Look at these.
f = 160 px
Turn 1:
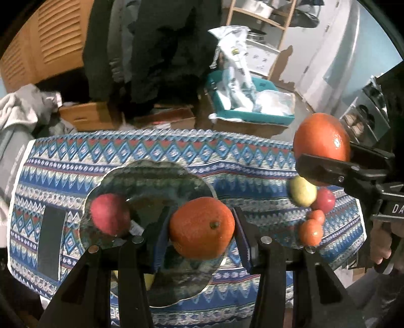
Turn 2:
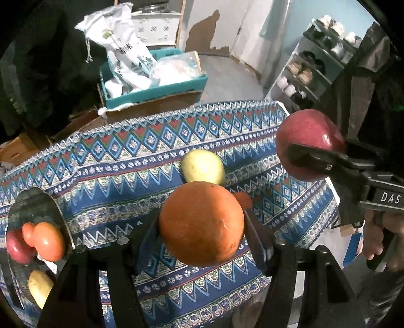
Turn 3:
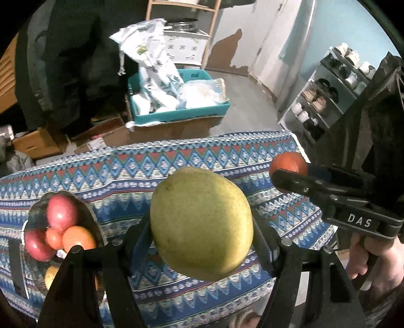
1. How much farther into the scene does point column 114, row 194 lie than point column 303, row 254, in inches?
7.7 inches
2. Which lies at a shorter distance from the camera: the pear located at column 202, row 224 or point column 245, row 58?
the pear located at column 202, row 224
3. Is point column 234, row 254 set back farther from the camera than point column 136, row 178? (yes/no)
no
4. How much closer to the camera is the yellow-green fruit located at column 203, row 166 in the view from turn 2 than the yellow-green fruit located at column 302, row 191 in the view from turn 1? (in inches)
2.4 inches
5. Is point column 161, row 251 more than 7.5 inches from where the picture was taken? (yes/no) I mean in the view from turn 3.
no
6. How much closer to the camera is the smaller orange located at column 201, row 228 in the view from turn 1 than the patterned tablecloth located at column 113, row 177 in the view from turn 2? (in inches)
5.9 inches
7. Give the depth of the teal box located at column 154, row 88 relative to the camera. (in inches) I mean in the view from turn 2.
15.4 inches
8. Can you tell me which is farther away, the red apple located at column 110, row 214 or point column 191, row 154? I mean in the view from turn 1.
point column 191, row 154
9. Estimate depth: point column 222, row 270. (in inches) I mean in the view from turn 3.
2.9 inches
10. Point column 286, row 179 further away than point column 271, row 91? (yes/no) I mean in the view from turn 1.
no
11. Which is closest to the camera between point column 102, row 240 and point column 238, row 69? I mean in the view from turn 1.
point column 102, row 240
